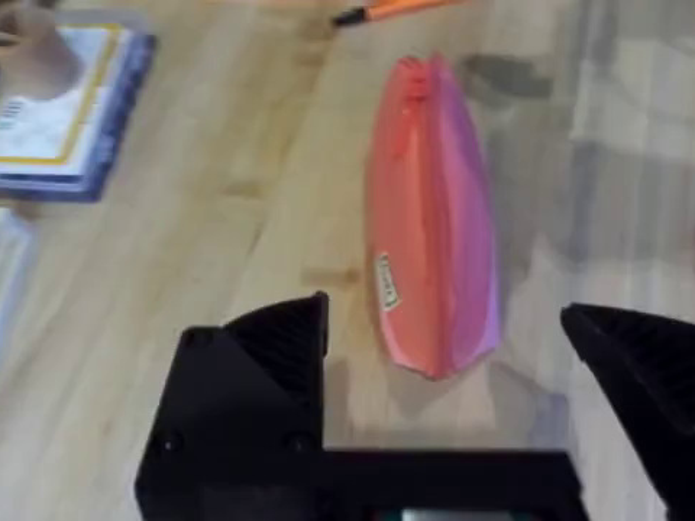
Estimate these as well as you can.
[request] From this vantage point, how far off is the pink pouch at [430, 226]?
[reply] 317 millimetres
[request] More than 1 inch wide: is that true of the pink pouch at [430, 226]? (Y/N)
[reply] Y
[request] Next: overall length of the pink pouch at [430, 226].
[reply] 218 millimetres
